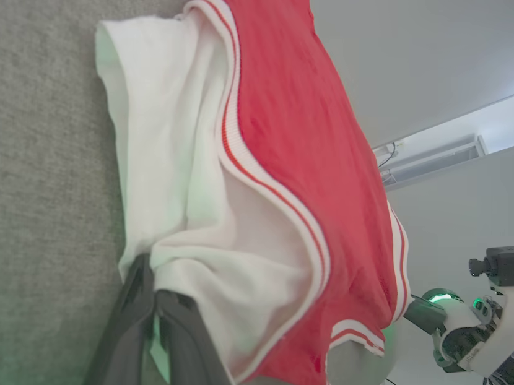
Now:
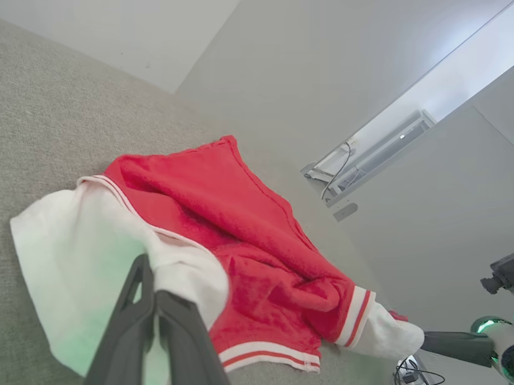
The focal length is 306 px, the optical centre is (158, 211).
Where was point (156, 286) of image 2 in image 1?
moved
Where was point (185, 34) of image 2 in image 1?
out of view
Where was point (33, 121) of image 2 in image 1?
out of view
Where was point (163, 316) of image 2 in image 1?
on the gripper
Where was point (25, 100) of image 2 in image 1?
out of view
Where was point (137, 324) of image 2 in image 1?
on the gripper
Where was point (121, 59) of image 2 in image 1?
out of view
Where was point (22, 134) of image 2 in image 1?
out of view
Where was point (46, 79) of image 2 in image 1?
out of view
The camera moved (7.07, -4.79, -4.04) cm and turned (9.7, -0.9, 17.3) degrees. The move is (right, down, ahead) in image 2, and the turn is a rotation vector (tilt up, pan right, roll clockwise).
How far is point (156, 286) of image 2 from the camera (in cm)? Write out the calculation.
Match in image 1: it moved, so can't triangulate
Depth by eye: about 8.3 cm
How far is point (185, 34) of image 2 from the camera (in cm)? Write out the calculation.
Match in image 1: out of view, so can't triangulate
Depth by eye: about 61.6 cm
